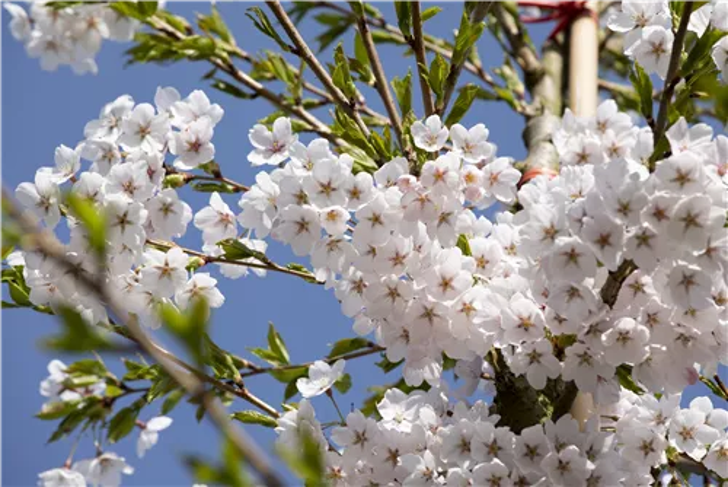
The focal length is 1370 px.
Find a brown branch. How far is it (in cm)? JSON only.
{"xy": [255, 85], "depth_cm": 108.7}
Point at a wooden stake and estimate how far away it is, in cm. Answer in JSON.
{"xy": [584, 64], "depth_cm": 123.8}
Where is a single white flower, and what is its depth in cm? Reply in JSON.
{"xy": [321, 378], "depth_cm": 89.4}
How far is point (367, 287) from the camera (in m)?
0.80
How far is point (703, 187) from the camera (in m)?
0.71
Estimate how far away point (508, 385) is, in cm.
85.4
